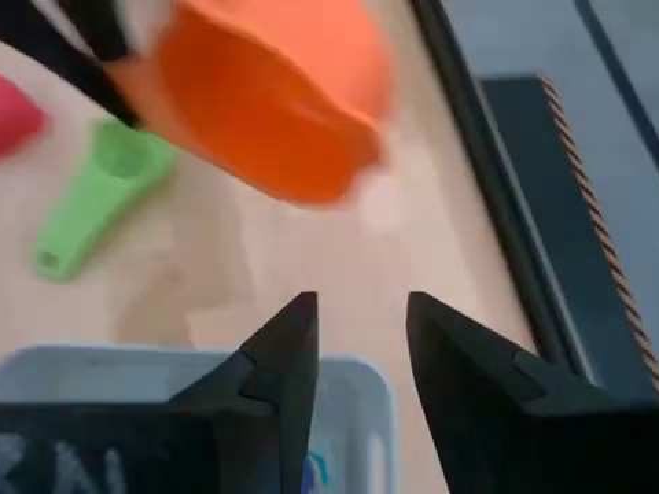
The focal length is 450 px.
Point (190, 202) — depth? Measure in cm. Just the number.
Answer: 32.0
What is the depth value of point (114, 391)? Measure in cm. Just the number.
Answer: 27.3
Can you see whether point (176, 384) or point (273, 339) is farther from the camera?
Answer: point (176, 384)
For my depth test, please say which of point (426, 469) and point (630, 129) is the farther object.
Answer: point (630, 129)
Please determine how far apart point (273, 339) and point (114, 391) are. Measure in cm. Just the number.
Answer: 24.0
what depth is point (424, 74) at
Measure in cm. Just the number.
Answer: 38.9
